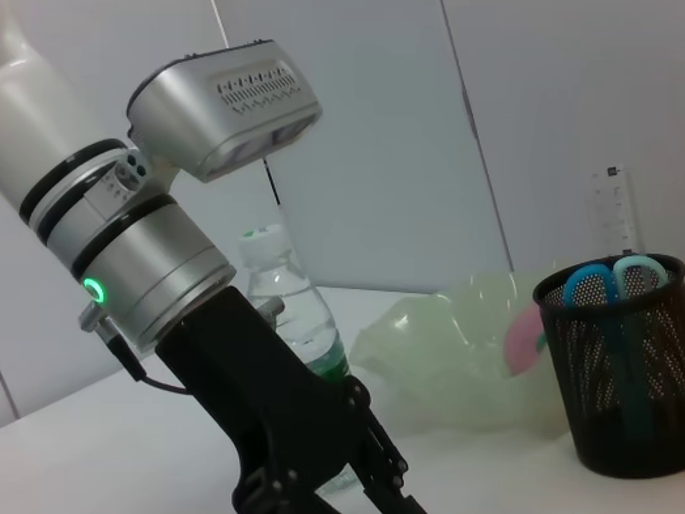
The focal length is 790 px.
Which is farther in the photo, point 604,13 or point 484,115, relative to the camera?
point 484,115

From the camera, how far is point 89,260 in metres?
0.363

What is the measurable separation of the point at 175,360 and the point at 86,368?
2.201ft

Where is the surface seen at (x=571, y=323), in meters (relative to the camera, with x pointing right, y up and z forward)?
(0.124, -0.036, 0.432)

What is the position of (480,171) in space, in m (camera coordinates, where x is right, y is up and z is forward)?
(0.134, 0.082, 0.765)

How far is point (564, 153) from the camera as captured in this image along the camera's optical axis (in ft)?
2.219

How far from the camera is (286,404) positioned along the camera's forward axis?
350 millimetres

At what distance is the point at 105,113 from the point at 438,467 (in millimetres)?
652

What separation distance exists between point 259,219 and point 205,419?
0.410m

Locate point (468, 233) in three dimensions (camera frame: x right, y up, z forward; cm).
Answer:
(13.0, 2.4, 81.3)

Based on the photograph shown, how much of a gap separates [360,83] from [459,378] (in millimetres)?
428

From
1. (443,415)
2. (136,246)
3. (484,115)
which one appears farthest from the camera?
(484,115)

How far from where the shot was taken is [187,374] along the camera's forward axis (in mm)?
356

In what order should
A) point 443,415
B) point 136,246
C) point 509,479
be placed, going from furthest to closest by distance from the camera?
point 443,415 > point 509,479 > point 136,246

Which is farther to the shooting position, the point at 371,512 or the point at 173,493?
the point at 173,493

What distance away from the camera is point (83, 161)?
366mm

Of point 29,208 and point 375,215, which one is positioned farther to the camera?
point 375,215

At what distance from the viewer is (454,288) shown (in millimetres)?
713

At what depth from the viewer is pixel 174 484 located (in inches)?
24.38

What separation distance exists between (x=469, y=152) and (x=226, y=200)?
1.345 feet

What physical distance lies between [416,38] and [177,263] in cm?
48.0

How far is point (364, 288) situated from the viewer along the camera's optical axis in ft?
3.321

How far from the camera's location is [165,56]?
1.004m
